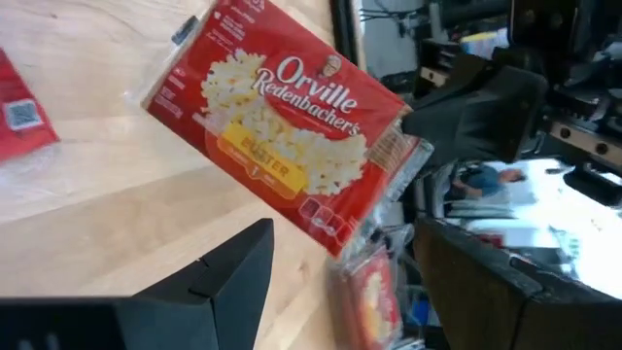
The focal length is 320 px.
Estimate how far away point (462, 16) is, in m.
0.82
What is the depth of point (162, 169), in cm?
22.9
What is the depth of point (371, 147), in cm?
18.7
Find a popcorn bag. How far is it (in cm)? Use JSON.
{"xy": [256, 92], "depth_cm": 18.0}
